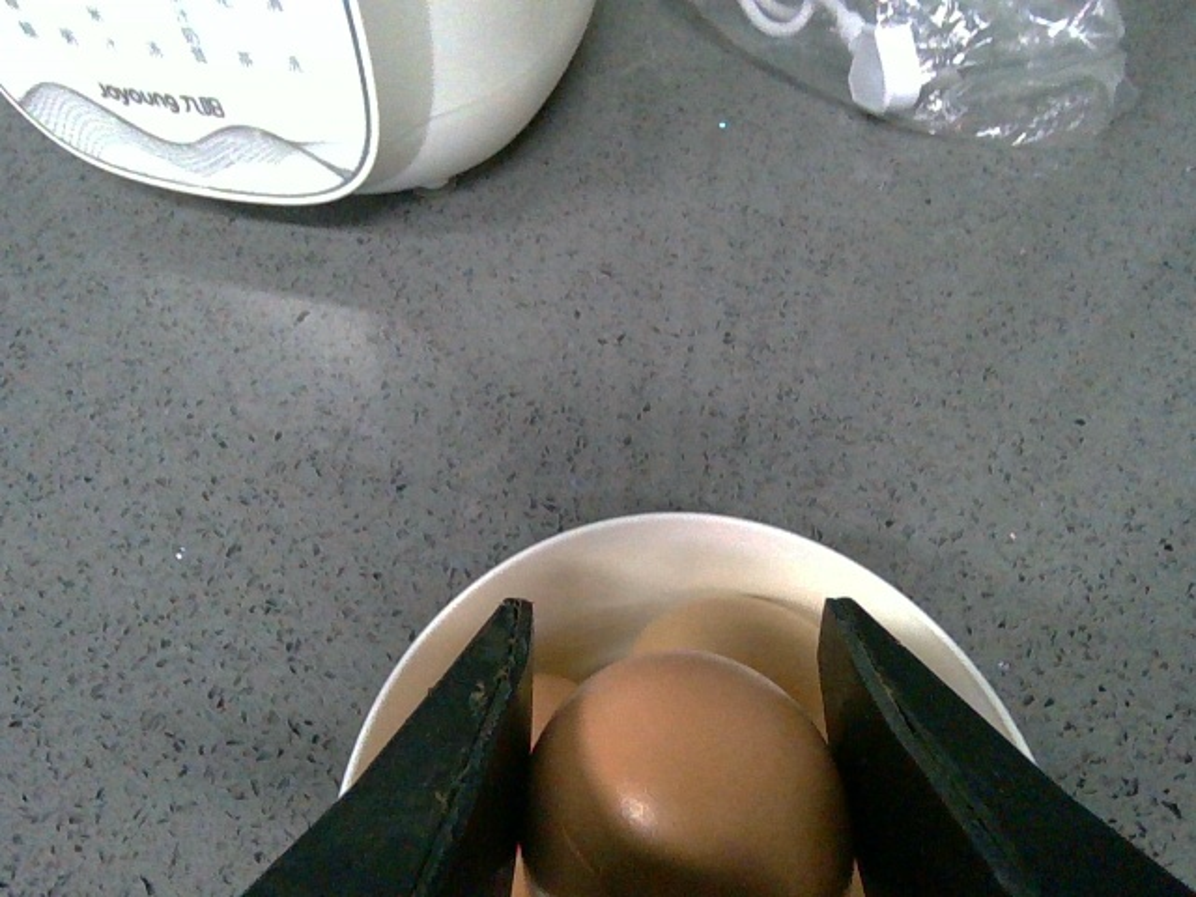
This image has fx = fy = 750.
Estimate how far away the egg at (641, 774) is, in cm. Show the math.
Actual size: about 3.5 cm
Edge pixels: (531, 774), (836, 774)
Size in pixels = 836 - 531 = 305 px
Depth = focal length * actual size / size in pixels = 750 * 3.5 / 305 = 8.6 cm
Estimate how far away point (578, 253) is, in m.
0.268
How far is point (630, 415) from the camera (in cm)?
22.6
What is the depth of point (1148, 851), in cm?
15.7
